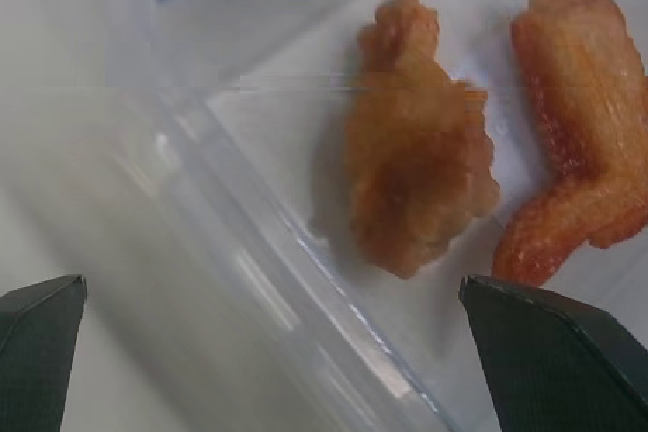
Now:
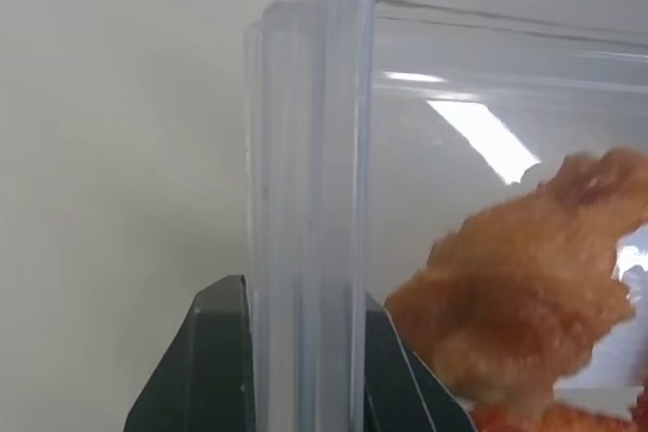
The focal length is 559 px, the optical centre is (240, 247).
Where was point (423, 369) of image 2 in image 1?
on the gripper
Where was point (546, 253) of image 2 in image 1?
moved
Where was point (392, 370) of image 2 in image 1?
on the gripper
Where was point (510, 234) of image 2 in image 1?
moved
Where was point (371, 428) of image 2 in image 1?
on the gripper
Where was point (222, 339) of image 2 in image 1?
on the gripper
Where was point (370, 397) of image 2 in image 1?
on the gripper
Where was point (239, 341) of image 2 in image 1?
on the gripper
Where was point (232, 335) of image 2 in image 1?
on the gripper
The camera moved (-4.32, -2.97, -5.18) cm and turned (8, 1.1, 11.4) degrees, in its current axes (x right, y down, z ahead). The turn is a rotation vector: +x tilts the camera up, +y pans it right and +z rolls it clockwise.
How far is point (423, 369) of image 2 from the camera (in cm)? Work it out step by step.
In image 1: it moves with the camera, so can't triangulate
Depth ≈ 7.2 cm
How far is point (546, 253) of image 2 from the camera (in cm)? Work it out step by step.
In image 1: it moved, so can't triangulate
Depth ≈ 10.6 cm
